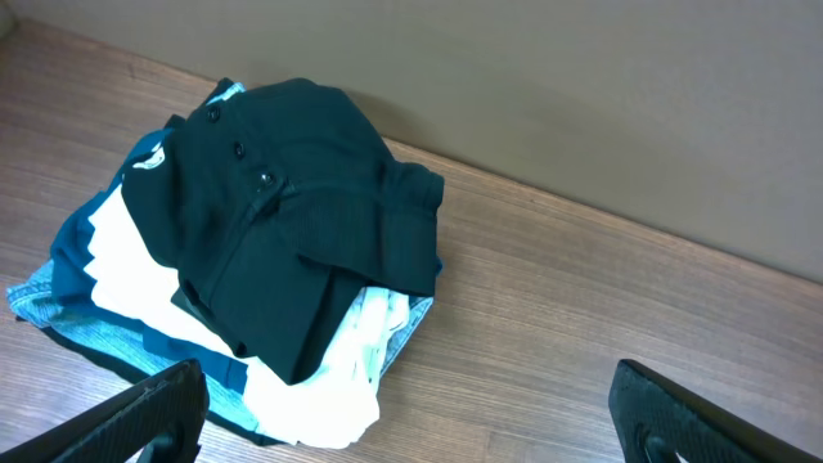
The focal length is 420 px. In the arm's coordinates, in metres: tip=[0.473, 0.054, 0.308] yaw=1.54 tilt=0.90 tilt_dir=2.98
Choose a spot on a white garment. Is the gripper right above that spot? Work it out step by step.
White garment: at (318, 412)
Where the gripper would land: (356, 408)
Error right in the picture ~ -0.025 m
Error up in the picture ~ -0.004 m
Picture right, in the arm's axes = (cos(yaw), sin(yaw)) = (cos(1.54), sin(1.54)) = (0.031, 1.000)
Picture up, in the arm's axes = (-sin(yaw), cos(yaw)) = (-1.000, 0.031)
Move = error right * picture right + error up * picture up = -0.025 * (0.031, 1.000) + (-0.004) * (-1.000, 0.031) = (0.003, -0.025) m
New position = tip + move = (0.473, 0.054) + (0.003, -0.025) = (0.476, 0.029) m
Length of the move = sqrt(0.003**2 + (-0.025)**2) = 0.025 m
Lined up (within 0.02 m)? 0.025 >= 0.02, so no
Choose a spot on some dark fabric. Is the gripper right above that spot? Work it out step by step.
Dark fabric: at (284, 212)
Where the gripper would land: (356, 408)
Error right in the picture ~ -0.055 m
Error up in the picture ~ 0.111 m
Picture right, in the arm's axes = (cos(yaw), sin(yaw)) = (cos(1.54), sin(1.54)) = (0.031, 1.000)
Picture up, in the arm's axes = (-sin(yaw), cos(yaw)) = (-1.000, 0.031)
Move = error right * picture right + error up * picture up = -0.055 * (0.031, 1.000) + 0.111 * (-1.000, 0.031) = (-0.113, -0.052) m
New position = tip + move = (0.473, 0.054) + (-0.113, -0.052) = (0.360, 0.002) m
Length of the move = sqrt((-0.113)**2 + (-0.052)**2) = 0.124 m
Lined up (within 0.02 m)? 0.124 >= 0.02, so no
